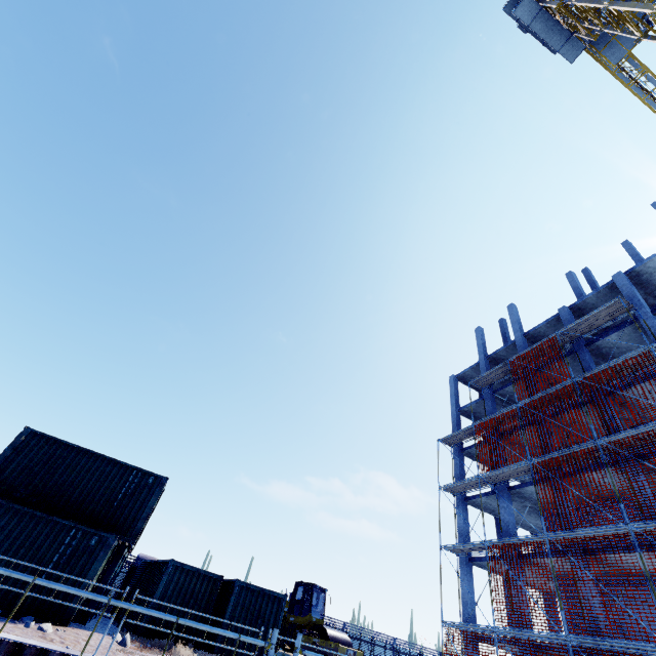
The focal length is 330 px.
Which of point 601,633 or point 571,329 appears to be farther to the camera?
point 571,329

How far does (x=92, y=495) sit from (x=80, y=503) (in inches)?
17.3

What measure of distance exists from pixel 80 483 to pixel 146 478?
2352 mm

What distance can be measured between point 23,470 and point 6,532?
107 inches

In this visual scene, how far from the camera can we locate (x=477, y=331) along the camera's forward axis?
111ft

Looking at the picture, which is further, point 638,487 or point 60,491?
point 638,487

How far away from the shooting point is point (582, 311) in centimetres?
2525

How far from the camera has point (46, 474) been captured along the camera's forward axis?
13.1m

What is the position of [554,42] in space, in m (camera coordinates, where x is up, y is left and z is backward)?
(20.22, -16.01, -23.23)

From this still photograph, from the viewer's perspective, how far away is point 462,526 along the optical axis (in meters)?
24.4

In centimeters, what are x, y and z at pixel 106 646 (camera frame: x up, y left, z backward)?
(-938, 654, -966)

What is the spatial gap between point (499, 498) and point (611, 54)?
109 feet

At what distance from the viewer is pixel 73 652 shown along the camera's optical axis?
8.05 metres

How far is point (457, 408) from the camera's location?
3133 centimetres

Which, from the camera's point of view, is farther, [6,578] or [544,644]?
[544,644]

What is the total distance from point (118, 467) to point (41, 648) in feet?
23.4

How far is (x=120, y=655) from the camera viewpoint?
9.31m

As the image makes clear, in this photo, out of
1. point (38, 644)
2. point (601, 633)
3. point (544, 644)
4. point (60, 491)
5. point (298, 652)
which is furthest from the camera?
point (544, 644)

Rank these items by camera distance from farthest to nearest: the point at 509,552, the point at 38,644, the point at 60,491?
the point at 509,552, the point at 60,491, the point at 38,644

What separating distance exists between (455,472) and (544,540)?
9.63 metres

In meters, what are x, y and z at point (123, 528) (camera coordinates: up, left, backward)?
(-8.00, 8.17, -13.10)

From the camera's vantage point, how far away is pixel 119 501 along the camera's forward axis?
533 inches

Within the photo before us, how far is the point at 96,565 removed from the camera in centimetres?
1123
